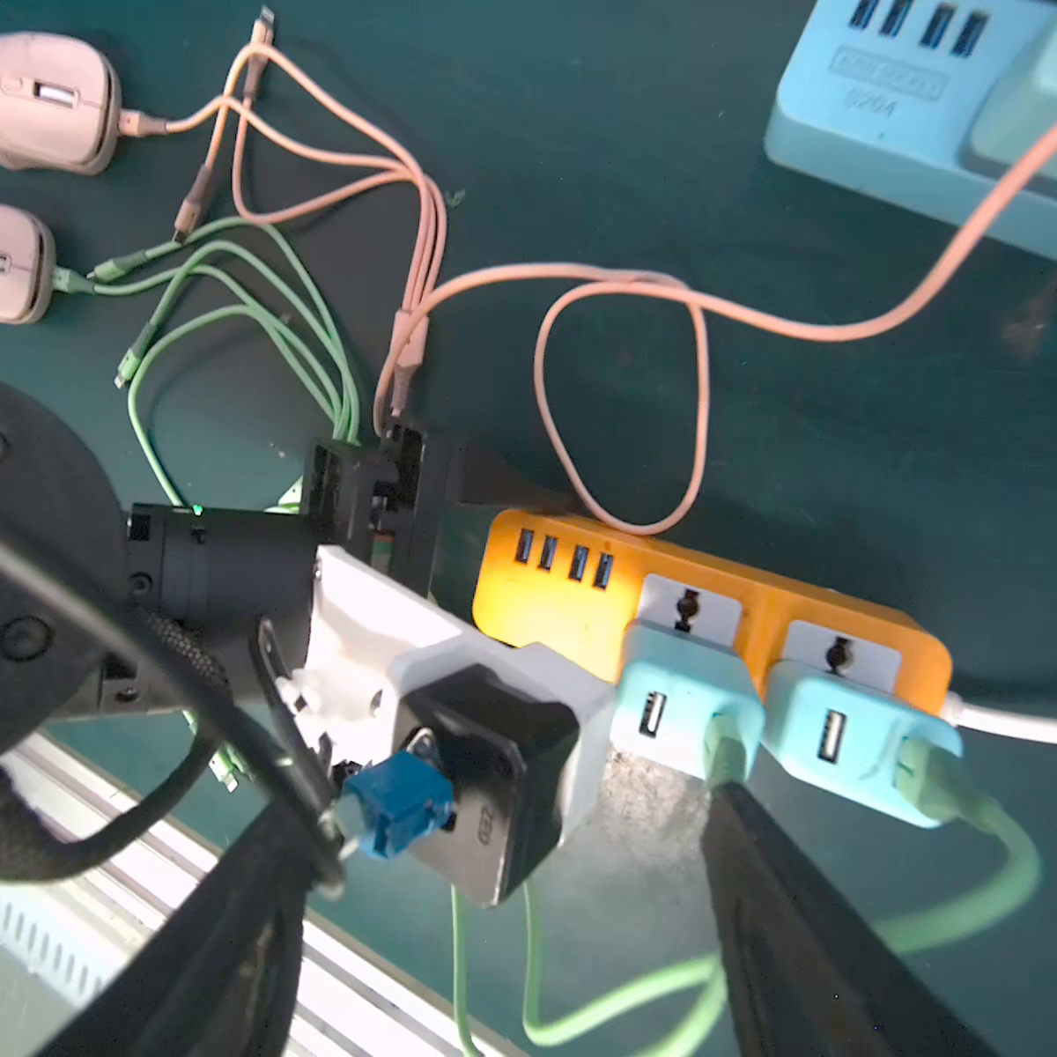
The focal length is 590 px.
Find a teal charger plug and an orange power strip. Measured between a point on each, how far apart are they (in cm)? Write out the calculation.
Teal charger plug: at (837, 735), depth ≈ 16.6 cm
Orange power strip: at (572, 578), depth ≈ 20.7 cm
Gap across the image ≈ 7.8 cm
Depth gap = 20.7 − 16.6 = 4.1 cm
Distance = √(gap across the image² + depth gap²) = √(7.8² + 4.1²) = 8.8 cm
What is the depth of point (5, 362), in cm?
35.7
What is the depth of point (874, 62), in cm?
19.6
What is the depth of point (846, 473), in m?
0.23
